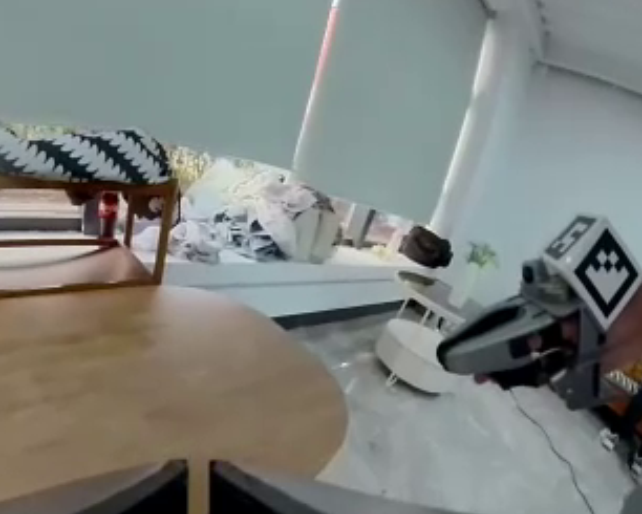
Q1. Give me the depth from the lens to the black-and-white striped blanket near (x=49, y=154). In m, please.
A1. Approx. 0.4 m.

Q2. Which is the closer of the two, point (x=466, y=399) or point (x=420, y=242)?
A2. Point (x=466, y=399).

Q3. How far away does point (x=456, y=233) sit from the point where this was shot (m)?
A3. Approx. 2.8 m.

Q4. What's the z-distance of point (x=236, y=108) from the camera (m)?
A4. Approx. 1.1 m.

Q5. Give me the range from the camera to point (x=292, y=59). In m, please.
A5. Approx. 1.3 m.

